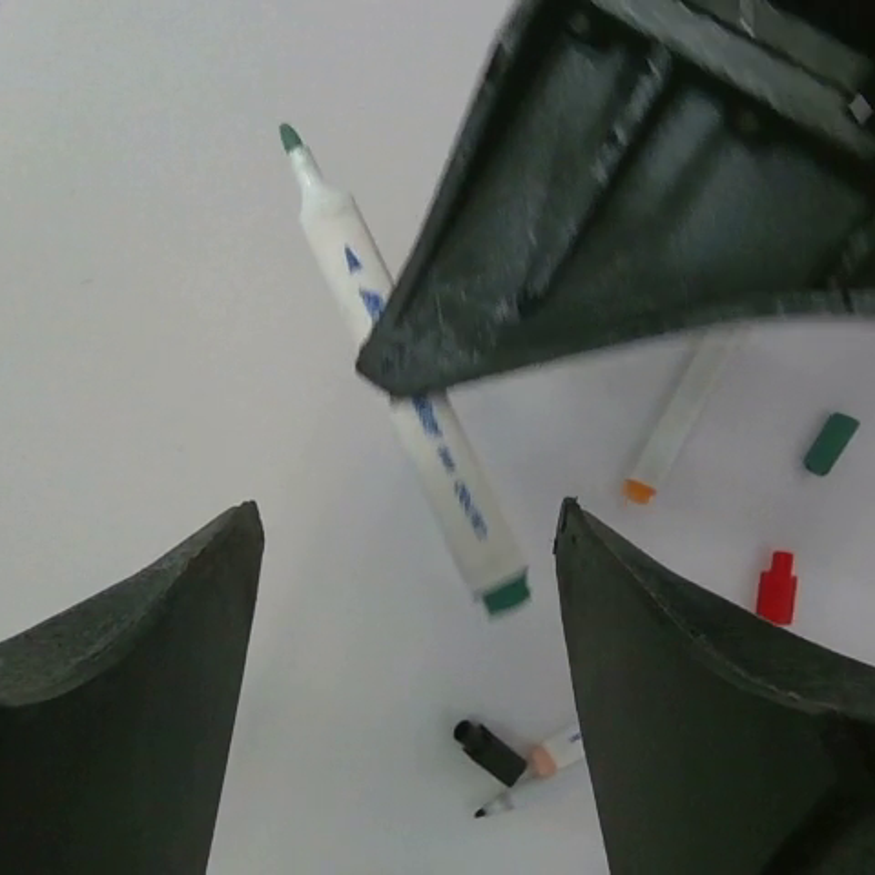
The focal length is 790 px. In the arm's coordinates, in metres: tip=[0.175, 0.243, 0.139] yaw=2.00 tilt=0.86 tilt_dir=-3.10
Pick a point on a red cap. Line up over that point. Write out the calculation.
Red cap: pixel (775, 584)
Where the gripper would land: (255, 446)
Gap right in the image ≈ 0.239 m
Gap up in the image ≈ -0.076 m
Image right, in the arm's axes = (cos(yaw), sin(yaw)) = (cos(2.00), sin(2.00)) = (-0.416, 0.909)
Image up, in the arm's axes = (-sin(yaw), cos(yaw)) = (-0.909, -0.416)
Move = gap right × image right + gap up × image up = 0.239 × (-0.416, 0.909) + (-0.076) × (-0.909, -0.416) = (-0.030, 0.249) m
Target = tip + move = (0.175, 0.243) + (-0.030, 0.249) = (0.145, 0.492) m
Distance to move = √((-0.030)² + 0.249²) = 0.251 m
Already lined up (within 0.02 m)? 0.251 ≥ 0.02, so no
